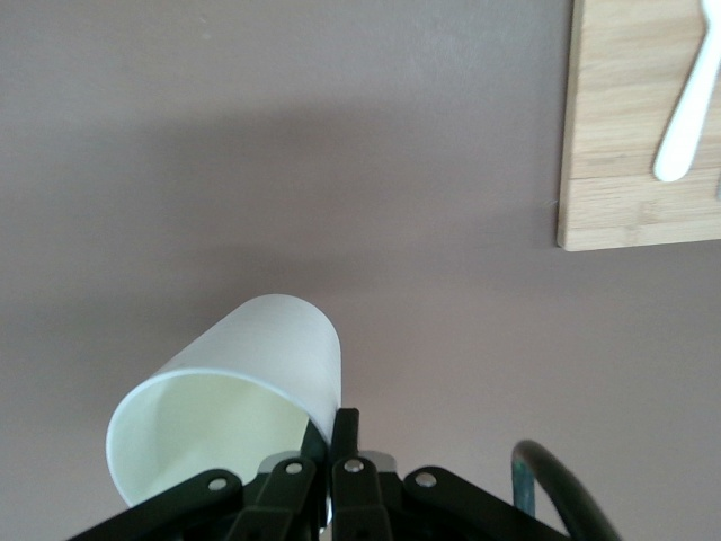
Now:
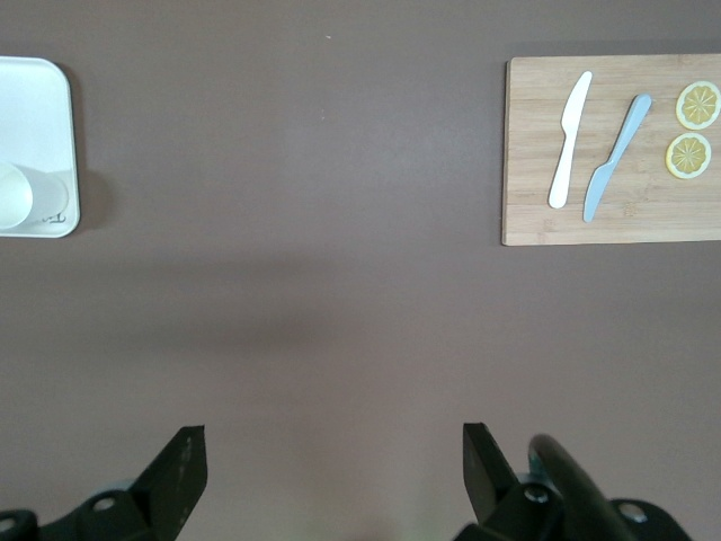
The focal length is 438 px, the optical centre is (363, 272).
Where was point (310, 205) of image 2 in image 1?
[211, 206]
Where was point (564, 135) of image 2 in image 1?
[705, 27]
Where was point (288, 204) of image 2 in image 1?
[174, 207]
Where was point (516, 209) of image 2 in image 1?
[588, 186]
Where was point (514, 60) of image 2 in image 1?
out of view
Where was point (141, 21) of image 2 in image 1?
out of view
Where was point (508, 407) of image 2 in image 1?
hidden
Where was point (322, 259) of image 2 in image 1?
[248, 291]
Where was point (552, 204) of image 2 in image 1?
[660, 173]
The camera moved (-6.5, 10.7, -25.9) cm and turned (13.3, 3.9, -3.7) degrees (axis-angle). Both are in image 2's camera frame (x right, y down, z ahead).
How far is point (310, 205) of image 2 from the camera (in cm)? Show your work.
Same point in image 1: (211, 206)
Lens distortion: small
Corrected for the turn = (211, 206) rotated by (-13.3, -3.9, 3.7) degrees = (180, 297)
Shift in x = 180 − 310 = -130 px
Pixels from centre = 180 − 363 = -183 px
Depth = (focal length × move right − pixels from centre × move ahead) / shift = (438 × (-6.5) − (-183) × (-25.9)) / (-130) = (-2847 − 4739.7) / (-130) = -7586.7 / (-130) = 58.4 cm
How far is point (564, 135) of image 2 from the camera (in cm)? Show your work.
Same point in image 1: (705, 27)
Lens distortion: small
Corrected for the turn = (705, 27) rotated by (-13.3, -3.9, 3.7) degrees = (643, 173)
Shift in x = 643 − 564 = 79 px
Pixels from centre = 643 − 363 = 280 px
Depth = (focal length × move right − pixels from centre × move ahead) / shift = (438 × (-6.5) − 280 × (-25.9)) / 79 = (-2847 − (-7252)) / 79 = 4405 / 79 = 55.8 cm
